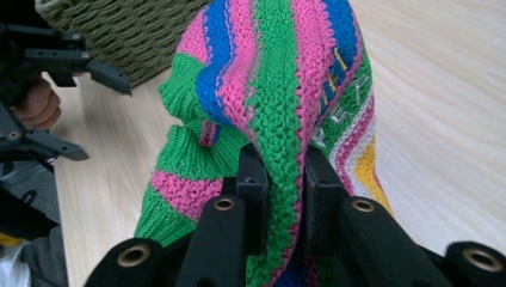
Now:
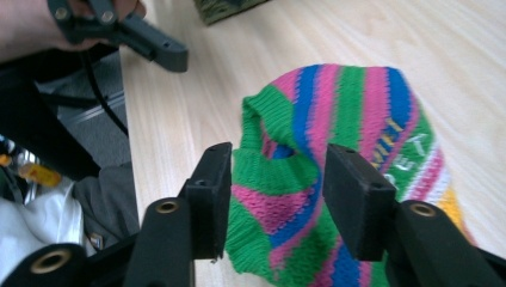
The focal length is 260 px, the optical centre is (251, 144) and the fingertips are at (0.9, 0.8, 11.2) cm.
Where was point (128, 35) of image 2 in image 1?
[33, 145]
